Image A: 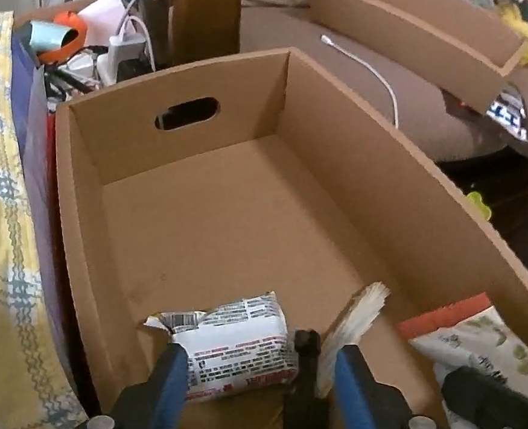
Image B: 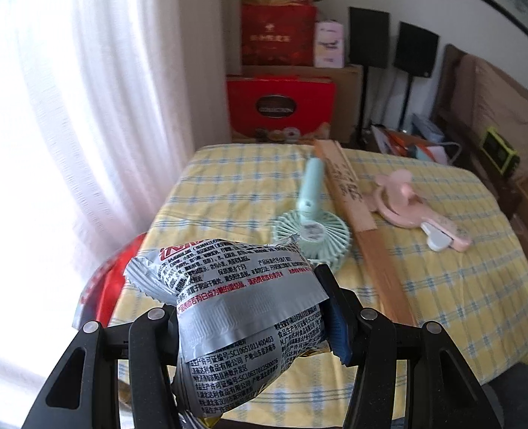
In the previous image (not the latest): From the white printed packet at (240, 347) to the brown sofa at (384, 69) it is 491 millimetres.
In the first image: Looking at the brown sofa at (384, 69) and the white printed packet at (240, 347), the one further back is the brown sofa.
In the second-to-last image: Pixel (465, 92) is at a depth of 510 millimetres.
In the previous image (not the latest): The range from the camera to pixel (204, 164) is 390 millimetres.
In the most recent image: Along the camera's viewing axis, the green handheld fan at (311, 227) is 233 millimetres out.
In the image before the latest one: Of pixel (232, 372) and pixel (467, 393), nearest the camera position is pixel (467, 393).
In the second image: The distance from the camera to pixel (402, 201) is 252 millimetres.
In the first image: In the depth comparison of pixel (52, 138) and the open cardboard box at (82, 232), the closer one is the open cardboard box at (82, 232).
